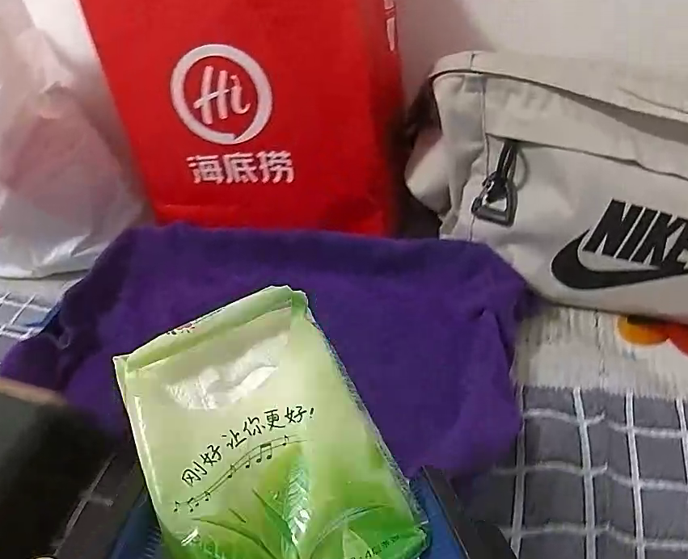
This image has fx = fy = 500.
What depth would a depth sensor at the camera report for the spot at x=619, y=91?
Approximately 29.8 cm
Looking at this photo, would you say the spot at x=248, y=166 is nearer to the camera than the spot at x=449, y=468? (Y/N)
N
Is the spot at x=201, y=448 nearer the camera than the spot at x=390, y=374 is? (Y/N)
Y
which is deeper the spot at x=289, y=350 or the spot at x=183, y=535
The spot at x=289, y=350
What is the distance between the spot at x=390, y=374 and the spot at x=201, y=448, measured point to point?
Approximately 23.6 cm
